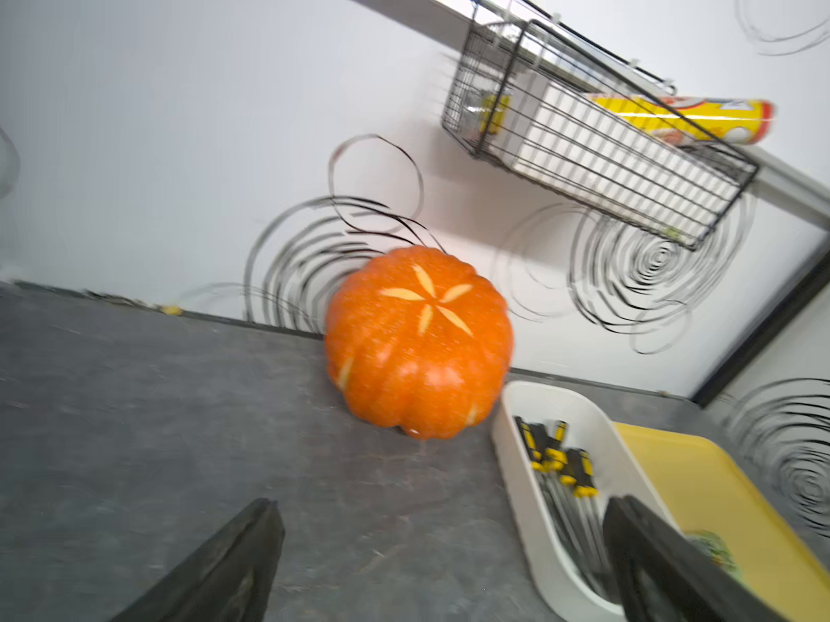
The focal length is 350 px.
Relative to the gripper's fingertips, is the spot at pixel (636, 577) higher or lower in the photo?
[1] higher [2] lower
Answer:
[2] lower
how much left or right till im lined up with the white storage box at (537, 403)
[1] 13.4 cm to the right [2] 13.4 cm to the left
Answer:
[1] 13.4 cm to the right
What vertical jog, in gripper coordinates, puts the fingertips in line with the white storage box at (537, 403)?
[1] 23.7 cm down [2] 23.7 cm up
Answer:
[1] 23.7 cm down
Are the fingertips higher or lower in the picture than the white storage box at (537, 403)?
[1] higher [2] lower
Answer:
[2] lower
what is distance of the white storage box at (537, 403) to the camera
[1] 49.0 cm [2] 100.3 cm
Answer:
[1] 49.0 cm
